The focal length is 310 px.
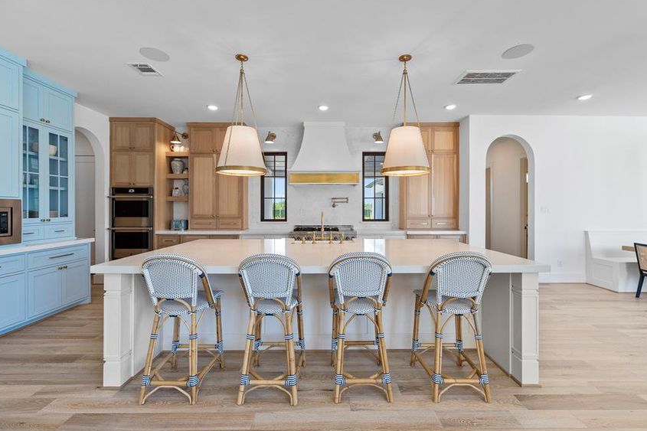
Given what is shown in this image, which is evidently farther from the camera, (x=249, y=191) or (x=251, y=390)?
(x=249, y=191)

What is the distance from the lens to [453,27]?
8.17ft

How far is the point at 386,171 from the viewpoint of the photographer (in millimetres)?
2811

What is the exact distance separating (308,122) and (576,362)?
456 centimetres

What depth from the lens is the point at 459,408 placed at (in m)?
1.97

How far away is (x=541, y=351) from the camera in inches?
108

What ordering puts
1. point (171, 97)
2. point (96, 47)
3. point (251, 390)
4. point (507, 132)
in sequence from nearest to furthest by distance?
point (251, 390), point (96, 47), point (171, 97), point (507, 132)

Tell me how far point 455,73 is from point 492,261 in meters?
2.19

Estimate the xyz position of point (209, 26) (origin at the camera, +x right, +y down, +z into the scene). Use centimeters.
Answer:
(-91, -152, 250)

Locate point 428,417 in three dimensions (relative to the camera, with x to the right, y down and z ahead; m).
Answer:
(0.63, 1.21, 1.88)

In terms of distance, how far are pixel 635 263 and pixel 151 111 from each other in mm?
7494

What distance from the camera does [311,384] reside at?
2.23 m

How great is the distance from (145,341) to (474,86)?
4.28m

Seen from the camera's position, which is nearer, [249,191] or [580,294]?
[580,294]

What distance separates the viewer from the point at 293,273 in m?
1.94

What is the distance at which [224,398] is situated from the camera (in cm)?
207

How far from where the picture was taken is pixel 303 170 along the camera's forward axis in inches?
199

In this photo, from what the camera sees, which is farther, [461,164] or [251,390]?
[461,164]

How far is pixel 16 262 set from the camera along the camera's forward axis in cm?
316

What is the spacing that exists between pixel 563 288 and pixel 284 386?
468cm

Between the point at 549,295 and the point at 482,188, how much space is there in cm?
178

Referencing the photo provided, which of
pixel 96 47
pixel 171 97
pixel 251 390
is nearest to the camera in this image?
pixel 251 390

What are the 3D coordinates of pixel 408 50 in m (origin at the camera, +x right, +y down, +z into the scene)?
(0.78, -1.52, 2.85)
